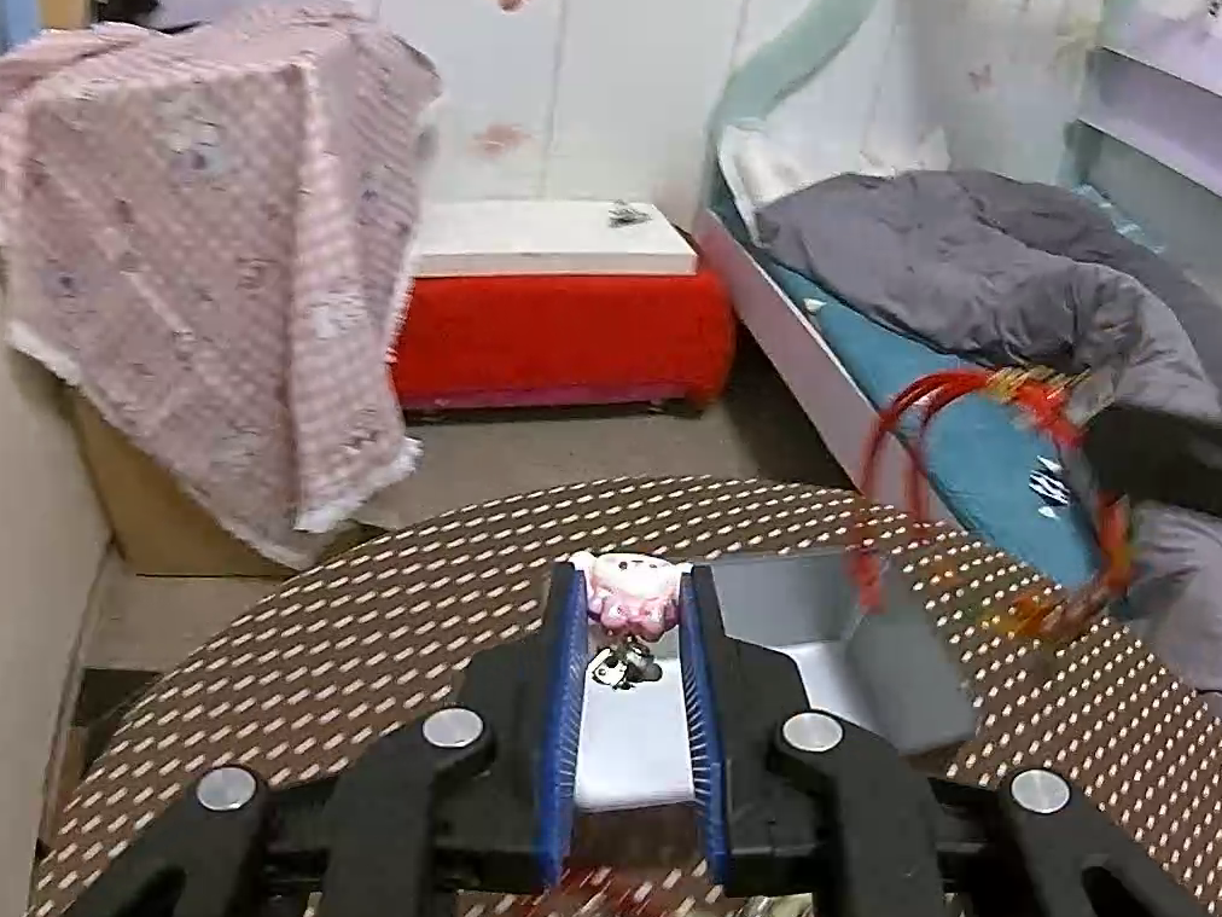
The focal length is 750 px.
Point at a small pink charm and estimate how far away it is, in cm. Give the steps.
Position in the image: (630, 593)
Opposite edges: (618, 637), (630, 553)
Size in the image = √((630 - 618)² + (637 - 553)²) = 85 px
Real size ≈ 1.5 cm
Depth = focal length × real size / size in the image = 750 × 1.5 / 85 = 13.2 cm
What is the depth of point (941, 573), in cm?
36.9
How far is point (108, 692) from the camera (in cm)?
87.7
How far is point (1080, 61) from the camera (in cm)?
166.5
